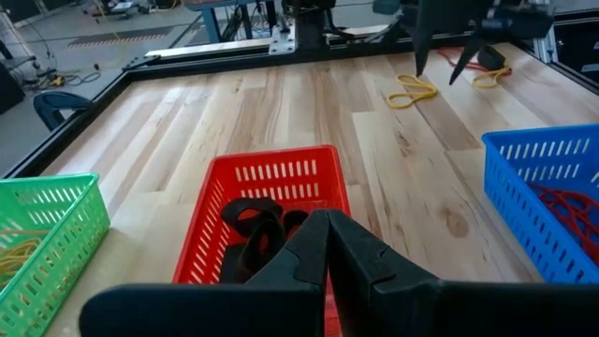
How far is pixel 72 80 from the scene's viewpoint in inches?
124.71

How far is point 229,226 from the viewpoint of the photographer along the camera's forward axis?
9.96 inches

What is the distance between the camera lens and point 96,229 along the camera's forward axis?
0.914ft

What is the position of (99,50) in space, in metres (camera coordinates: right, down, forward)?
(-2.577, -1.547, 3.831)

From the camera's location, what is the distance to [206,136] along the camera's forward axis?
16.33 inches

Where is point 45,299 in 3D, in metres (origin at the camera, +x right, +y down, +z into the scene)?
(-0.190, 0.095, 0.222)

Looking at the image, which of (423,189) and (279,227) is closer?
(279,227)

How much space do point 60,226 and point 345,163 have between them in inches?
10.39

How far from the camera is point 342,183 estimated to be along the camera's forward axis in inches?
9.08

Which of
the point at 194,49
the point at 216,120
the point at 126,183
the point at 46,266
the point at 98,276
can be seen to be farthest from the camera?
the point at 194,49

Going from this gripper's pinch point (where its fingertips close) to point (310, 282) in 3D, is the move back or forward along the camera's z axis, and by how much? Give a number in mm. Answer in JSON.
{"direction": "back", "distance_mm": 52}

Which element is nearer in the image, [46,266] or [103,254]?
[46,266]

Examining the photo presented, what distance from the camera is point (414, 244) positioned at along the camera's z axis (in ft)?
0.818

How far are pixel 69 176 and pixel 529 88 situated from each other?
1.846 feet

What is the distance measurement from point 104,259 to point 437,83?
0.477 metres

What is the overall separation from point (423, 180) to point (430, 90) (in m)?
0.199

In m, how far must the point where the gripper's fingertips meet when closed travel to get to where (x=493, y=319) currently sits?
0.075

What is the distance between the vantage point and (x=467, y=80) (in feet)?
1.502

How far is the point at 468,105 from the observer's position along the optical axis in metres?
0.402

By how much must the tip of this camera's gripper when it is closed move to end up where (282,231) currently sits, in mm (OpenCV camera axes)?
(-25, 29, 130)

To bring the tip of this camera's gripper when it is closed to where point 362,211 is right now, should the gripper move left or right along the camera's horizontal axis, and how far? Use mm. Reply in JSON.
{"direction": "right", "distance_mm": 47}

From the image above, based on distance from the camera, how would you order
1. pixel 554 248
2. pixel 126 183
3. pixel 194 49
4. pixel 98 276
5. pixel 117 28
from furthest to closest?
pixel 117 28 → pixel 194 49 → pixel 126 183 → pixel 98 276 → pixel 554 248

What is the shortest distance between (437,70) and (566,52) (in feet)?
0.922

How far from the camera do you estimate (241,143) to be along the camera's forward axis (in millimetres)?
391

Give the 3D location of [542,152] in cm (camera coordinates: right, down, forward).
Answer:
(21.1, -1.7, 26.3)

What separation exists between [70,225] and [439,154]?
1.168 ft

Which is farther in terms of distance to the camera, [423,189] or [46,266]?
[423,189]
